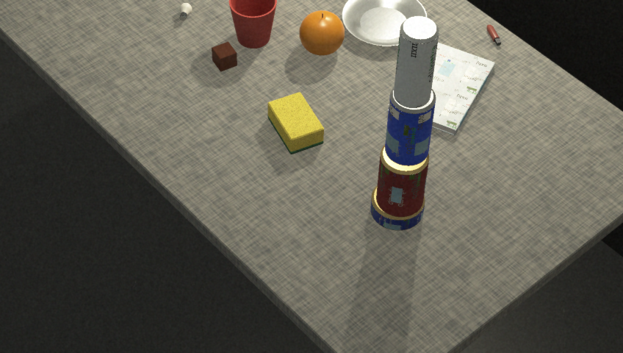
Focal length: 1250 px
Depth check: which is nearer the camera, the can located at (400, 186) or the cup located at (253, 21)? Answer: Of the can located at (400, 186) and the cup located at (253, 21), the lower depth value goes to the can.
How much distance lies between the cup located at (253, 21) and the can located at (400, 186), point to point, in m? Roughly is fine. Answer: The 3D distance between the cup located at (253, 21) and the can located at (400, 186) comes to 0.5 metres.
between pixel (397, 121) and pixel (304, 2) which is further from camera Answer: For pixel (397, 121) versus pixel (304, 2), the deeper object is pixel (304, 2).
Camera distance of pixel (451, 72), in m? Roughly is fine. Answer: The picture puts pixel (451, 72) at a depth of 2.2 metres.
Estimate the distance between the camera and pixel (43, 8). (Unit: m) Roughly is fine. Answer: Pixel (43, 8) sits 2.3 metres from the camera.
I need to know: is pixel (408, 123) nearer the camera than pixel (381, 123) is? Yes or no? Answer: yes
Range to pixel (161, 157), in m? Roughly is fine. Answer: The camera is separated from pixel (161, 157) by 2.1 metres.
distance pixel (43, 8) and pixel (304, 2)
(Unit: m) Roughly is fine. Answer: The estimated distance from pixel (304, 2) to pixel (43, 8) is 0.5 metres.
